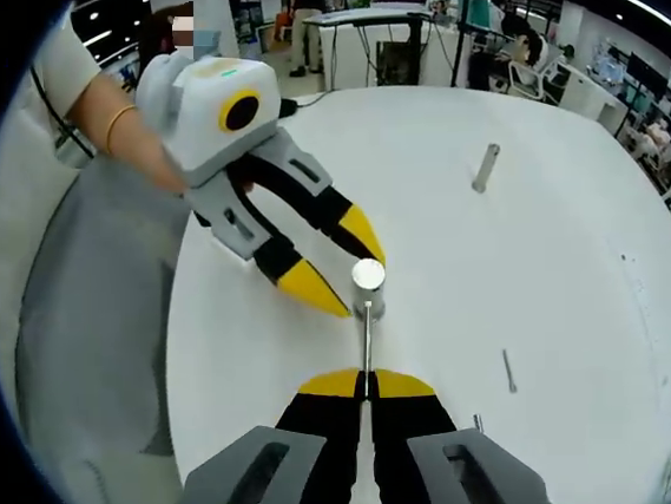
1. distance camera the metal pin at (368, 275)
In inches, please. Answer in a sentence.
From the lens, the metal pin at (368, 275) is about 5.6 in away.
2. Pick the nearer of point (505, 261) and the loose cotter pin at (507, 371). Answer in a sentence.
From the camera's viewpoint, the closer of point (505, 261) and the loose cotter pin at (507, 371) is the loose cotter pin at (507, 371).
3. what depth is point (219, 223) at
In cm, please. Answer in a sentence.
Measured from the camera, point (219, 223) is 13.9 cm away.
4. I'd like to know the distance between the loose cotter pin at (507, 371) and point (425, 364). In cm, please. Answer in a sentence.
The distance from the loose cotter pin at (507, 371) to point (425, 364) is 7.3 cm.
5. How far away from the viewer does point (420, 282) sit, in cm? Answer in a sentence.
Point (420, 282) appears at a camera distance of 20.2 cm.
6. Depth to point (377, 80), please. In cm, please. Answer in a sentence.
Point (377, 80) lies at roughly 162.0 cm from the camera.
